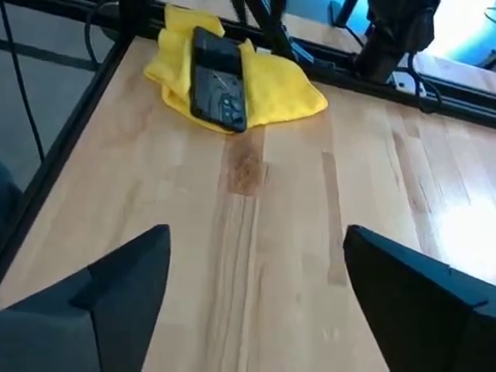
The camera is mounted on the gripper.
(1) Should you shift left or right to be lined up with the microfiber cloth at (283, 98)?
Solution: It's right for the microfiber cloth at (283, 98).
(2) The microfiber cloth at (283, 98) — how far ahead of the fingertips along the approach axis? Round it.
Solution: Around 35 centimetres to go.
